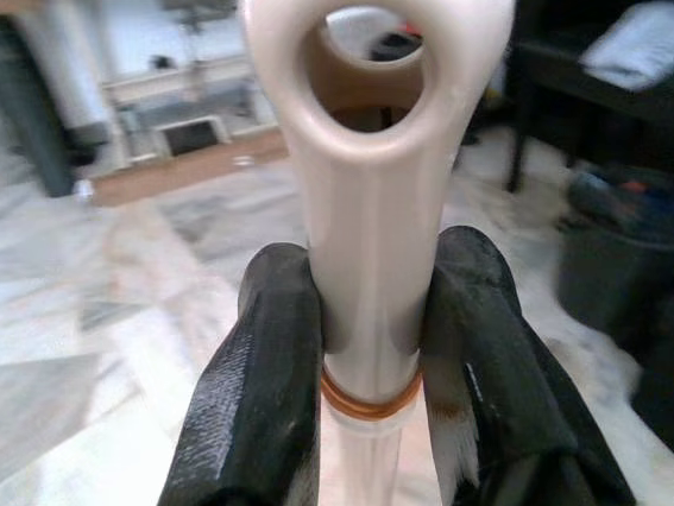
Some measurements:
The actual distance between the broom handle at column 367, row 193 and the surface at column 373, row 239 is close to 0.8 centimetres.
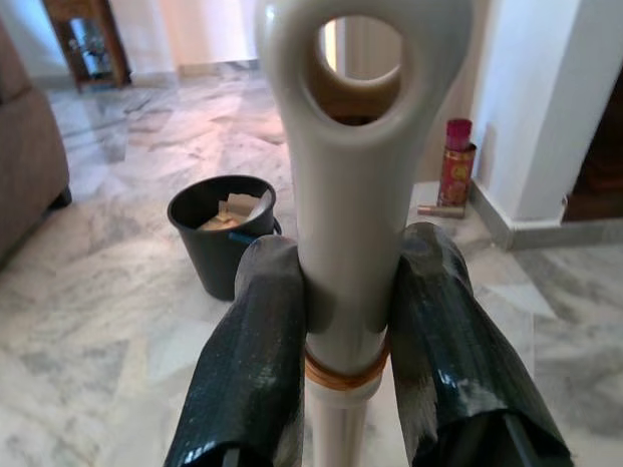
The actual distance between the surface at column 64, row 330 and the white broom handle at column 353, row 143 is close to 128.3 centimetres.
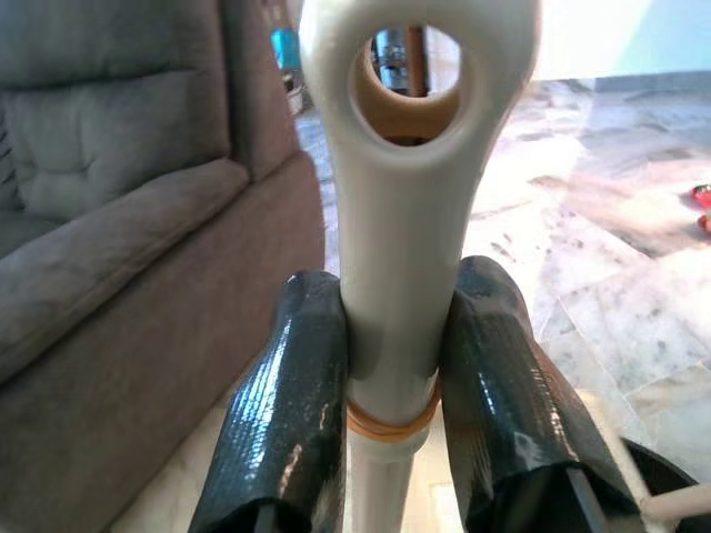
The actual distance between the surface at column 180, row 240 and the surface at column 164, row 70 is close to 31.5 centimetres.
